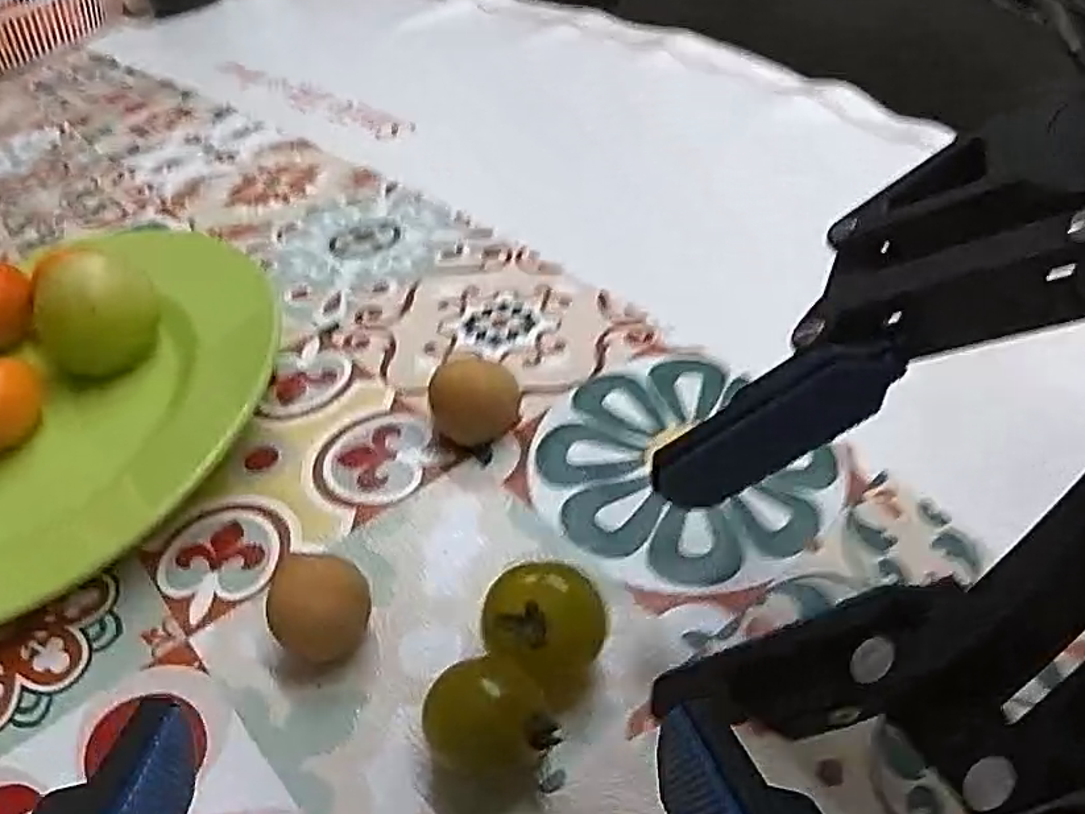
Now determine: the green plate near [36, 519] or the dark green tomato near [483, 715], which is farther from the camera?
green plate
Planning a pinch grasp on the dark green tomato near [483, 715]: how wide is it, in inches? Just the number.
1.1
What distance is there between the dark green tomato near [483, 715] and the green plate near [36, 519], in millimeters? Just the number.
167
